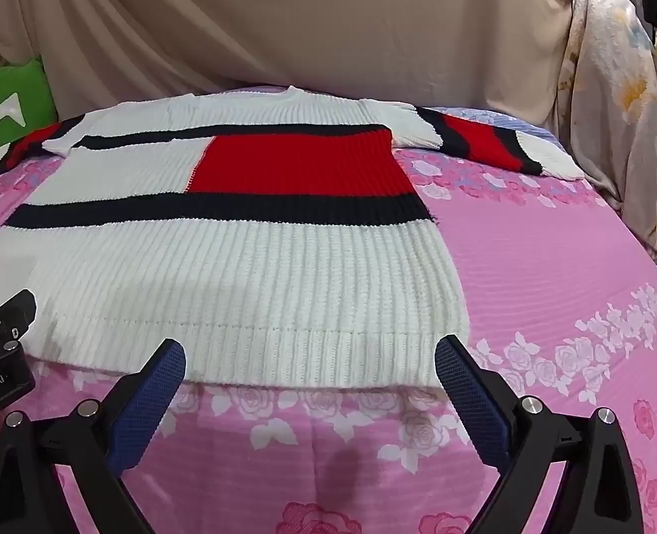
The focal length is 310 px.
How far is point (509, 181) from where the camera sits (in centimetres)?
36.6

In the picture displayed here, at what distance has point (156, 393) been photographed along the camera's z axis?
0.266ft

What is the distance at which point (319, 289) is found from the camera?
0.572ft

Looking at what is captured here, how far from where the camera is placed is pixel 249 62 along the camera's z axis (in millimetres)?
488

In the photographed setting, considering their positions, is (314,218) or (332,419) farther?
(314,218)

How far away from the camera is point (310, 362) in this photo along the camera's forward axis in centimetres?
14.1

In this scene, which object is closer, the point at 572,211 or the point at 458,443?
the point at 458,443

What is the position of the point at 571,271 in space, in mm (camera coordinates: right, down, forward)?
(228, 7, 223)

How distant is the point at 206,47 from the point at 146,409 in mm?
630

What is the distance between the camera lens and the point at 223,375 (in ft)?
0.428

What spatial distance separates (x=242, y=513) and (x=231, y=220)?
0.621 ft

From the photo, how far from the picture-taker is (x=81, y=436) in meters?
0.047

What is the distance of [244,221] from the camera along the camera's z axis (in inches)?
8.63

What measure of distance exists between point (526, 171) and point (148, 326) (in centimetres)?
52.8

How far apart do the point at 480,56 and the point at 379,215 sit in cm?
56.1

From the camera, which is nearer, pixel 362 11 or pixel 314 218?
pixel 314 218

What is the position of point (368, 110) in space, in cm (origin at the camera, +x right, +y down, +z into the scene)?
(6.4, -24.1, 43.3)

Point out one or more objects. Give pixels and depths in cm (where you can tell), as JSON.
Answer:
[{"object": "sweater", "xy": [230, 265], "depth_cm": 18.4}, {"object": "floral cloth", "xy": [609, 95]}, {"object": "pink cover", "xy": [559, 295], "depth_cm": 19.9}]
